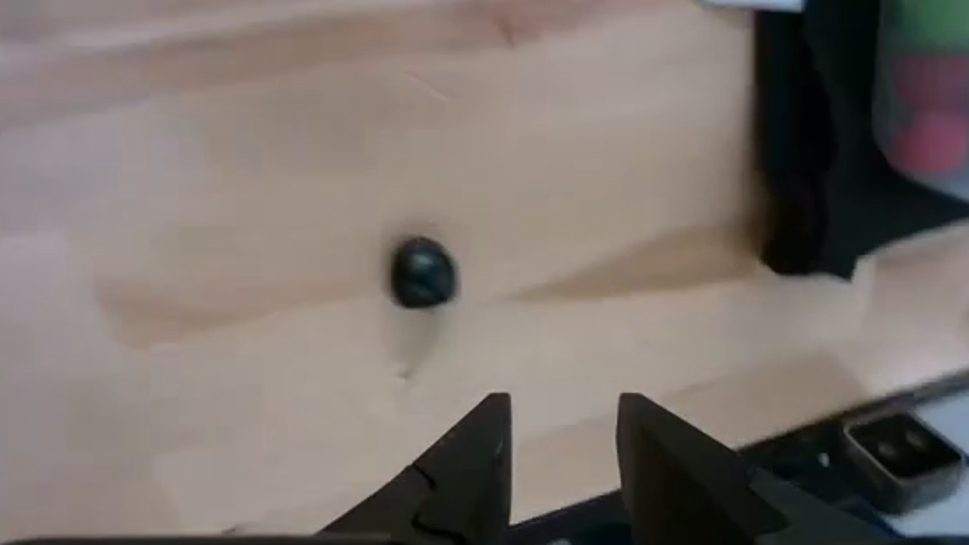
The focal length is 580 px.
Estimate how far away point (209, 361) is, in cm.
20.9
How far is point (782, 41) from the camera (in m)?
0.205
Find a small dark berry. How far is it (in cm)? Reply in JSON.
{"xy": [423, 271], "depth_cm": 19.2}
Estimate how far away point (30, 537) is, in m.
0.221
